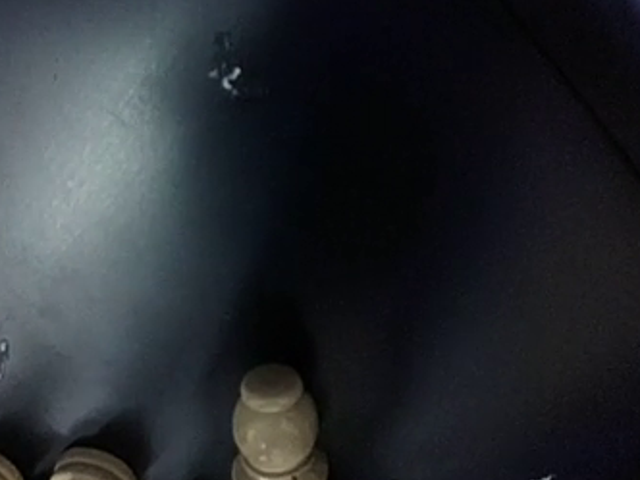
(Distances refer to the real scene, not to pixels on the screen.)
[request] Distance between the point at (552, 453) and the point at (538, 147) please
[reply] It's about 5.9cm.
[request] Which has the larger distance to the camera, the point at (552, 453) or the point at (511, 172)?
[reply] The point at (552, 453) is more distant.
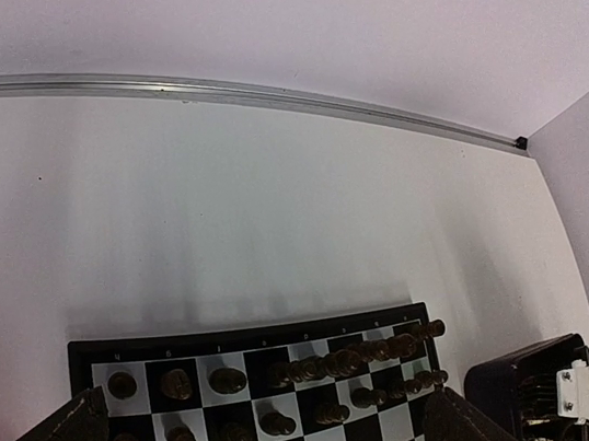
[request] Distance between the point at (428, 386) and the point at (480, 316) please
[reply] It's about 13.3cm.
[request] Which has the larger distance to the camera, the point at (428, 386) or the point at (0, 276)?
[reply] The point at (428, 386) is more distant.
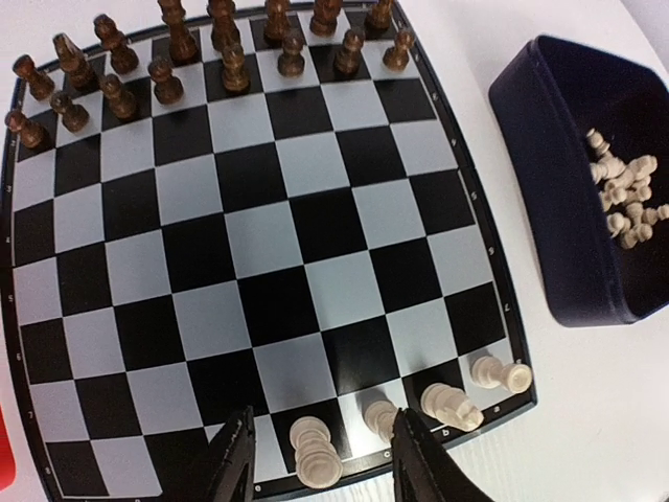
[request] Distance between the point at (58, 427) and the point at (461, 105) please
[reply] It's about 30.7cm.
[request] Which has the larger distance to the camera, the point at (468, 341) or the point at (465, 412)?
[reply] The point at (468, 341) is more distant.
